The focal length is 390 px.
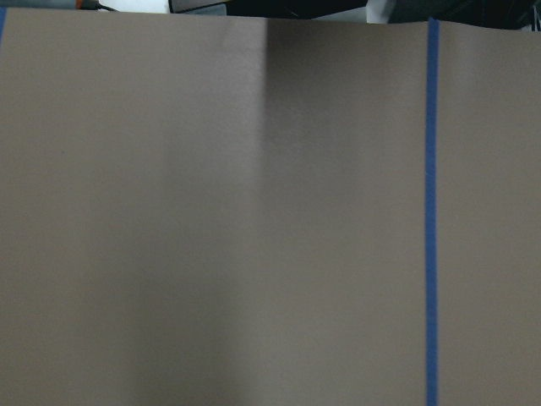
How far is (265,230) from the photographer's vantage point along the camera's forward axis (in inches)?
13.22

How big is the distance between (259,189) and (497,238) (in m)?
0.212

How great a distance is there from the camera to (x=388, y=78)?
0.360 meters

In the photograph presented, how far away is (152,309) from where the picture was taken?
1.061 feet

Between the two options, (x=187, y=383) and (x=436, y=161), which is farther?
(x=436, y=161)

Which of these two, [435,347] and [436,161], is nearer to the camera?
[435,347]

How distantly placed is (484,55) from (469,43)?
1.8 cm

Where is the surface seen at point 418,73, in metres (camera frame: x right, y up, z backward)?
(0.136, 0.119, -0.362)

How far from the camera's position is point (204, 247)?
33.2 cm

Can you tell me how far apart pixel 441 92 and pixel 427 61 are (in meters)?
0.033

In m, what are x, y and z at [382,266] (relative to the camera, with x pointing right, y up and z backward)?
(0.095, -0.055, -0.334)

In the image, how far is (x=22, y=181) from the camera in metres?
0.336

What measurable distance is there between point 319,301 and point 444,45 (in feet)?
0.866

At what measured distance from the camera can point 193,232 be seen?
13.14 inches

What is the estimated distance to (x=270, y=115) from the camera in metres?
0.351

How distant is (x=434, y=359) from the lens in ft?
1.063

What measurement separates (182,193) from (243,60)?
0.441 feet

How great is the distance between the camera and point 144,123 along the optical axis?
34.7 cm

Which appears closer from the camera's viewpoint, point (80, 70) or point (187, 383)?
point (187, 383)

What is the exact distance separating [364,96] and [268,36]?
0.105 metres

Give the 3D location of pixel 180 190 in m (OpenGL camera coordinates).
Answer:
(-0.079, 0.010, -0.339)
